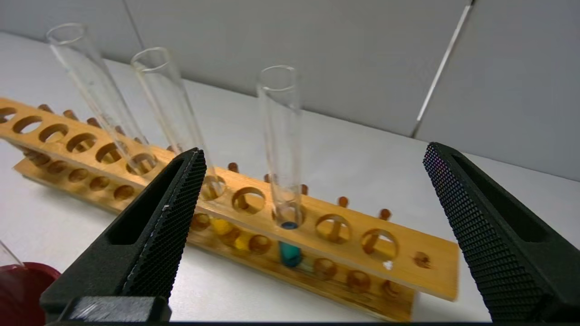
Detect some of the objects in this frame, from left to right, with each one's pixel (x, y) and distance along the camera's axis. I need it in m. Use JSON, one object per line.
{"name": "clear glass test tube", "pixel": [71, 43], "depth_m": 0.140}
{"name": "clear glass test tube", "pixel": [158, 74], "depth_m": 0.125}
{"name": "clear glass test tube", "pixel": [277, 92], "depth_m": 0.114}
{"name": "wooden test tube rack", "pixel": [374, 266], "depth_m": 0.172}

